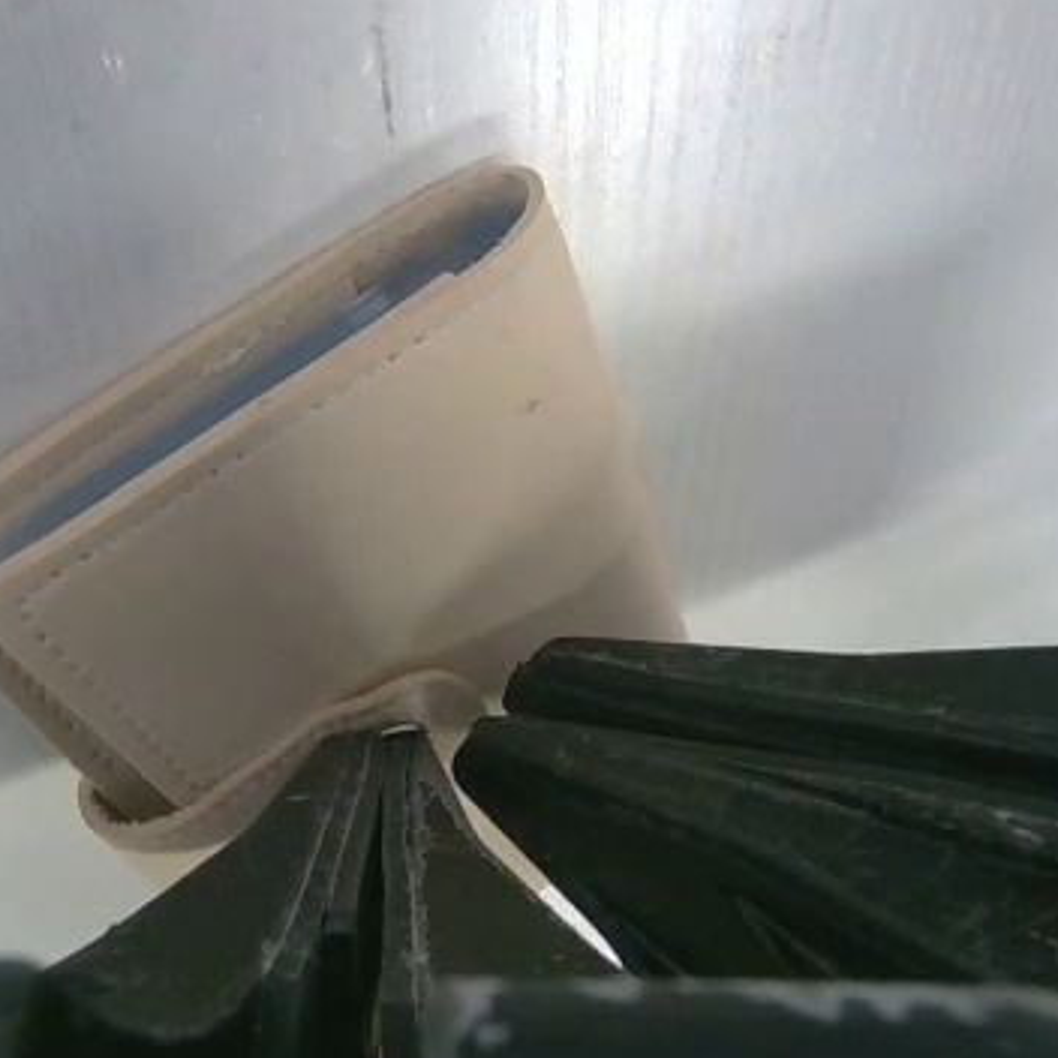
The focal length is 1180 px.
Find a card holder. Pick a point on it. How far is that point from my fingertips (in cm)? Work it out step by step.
Where the fingertips would meet: at (382, 753), depth ≈ 15.0 cm
Card holder: at (308, 530), depth ≈ 12.8 cm
Forward = object depth − fingertip depth = 12.8 − 15.0 = -2.2 cm
Right of the fingertips ≈ -0.7 cm
Down from the fingertips ≈ -2.6 cm
Total distance = √(forward² + right² + down²) = √((-2.2)² + (-0.7)² + (-2.6)²) = 3.5 cm
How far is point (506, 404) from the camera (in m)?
0.13
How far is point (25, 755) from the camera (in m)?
0.15
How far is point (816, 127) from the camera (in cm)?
14.8
